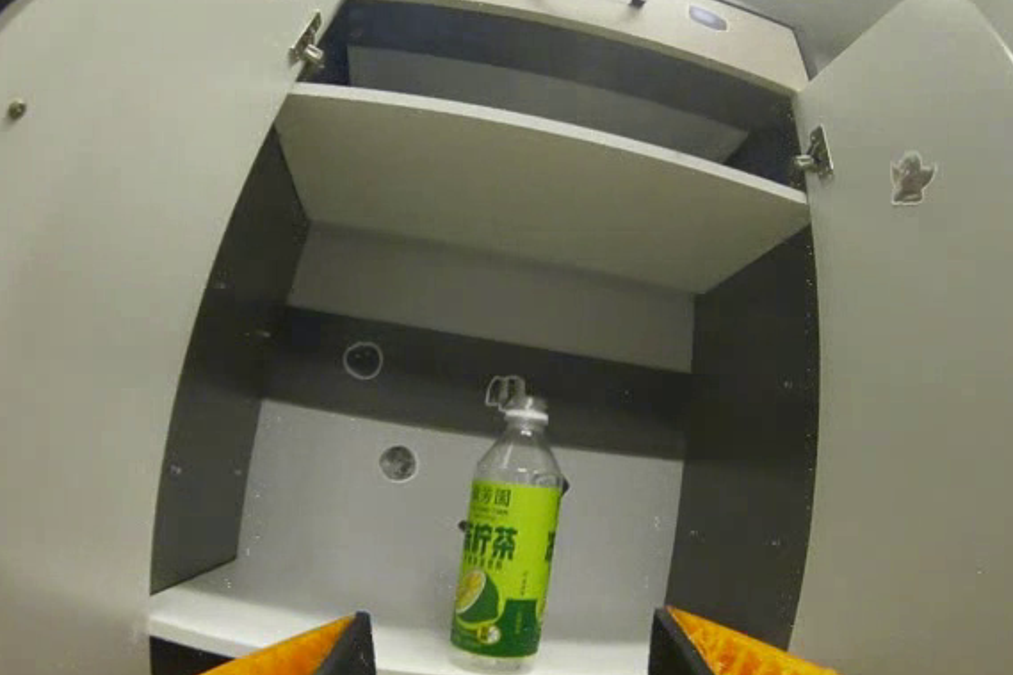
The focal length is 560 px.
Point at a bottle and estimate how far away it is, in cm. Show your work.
Pixel: (508, 536)
Edges: (467, 513), (558, 529)
Size in the image = √((558 − 467)² + (529 − 513)²) = 92 px
True size ≈ 5.9 cm
Depth = focal length × true size ÷ size in the image = 560 × 5.9 ÷ 92 = 35.9 cm
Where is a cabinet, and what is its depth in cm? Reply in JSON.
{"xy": [538, 186], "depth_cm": 47.7}
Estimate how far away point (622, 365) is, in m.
0.620
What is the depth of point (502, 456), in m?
0.354
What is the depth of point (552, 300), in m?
0.620
